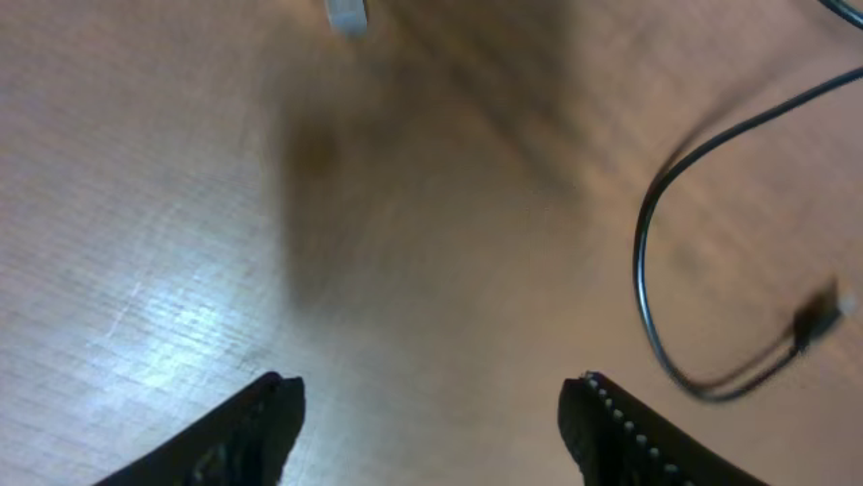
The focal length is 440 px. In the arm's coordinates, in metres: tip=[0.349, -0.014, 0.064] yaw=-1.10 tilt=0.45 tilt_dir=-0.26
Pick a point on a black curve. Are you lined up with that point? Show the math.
Black curve: at (639, 255)
Where the gripper would land: (371, 308)
Offset right in the picture ≈ 0.120 m
Offset up in the picture ≈ 0.016 m
Picture right, in the arm's axes = (cos(yaw), sin(yaw)) = (cos(-1.10), sin(-1.10)) = (0.454, -0.891)
Picture up, in the arm's axes = (-sin(yaw), cos(yaw)) = (0.891, 0.454)
Move = offset right × picture right + offset up × picture up = 0.120 × (0.454, -0.891) + 0.016 × (0.891, 0.454) = (0.069, -0.100) m
New position = tip + move = (0.349, -0.014) + (0.069, -0.100) = (0.418, -0.114) m
Distance to move = √(0.069² + (-0.100)²) = 0.121 m
Lined up (within 0.02 m)? 0.121 ≥ 0.02, so no
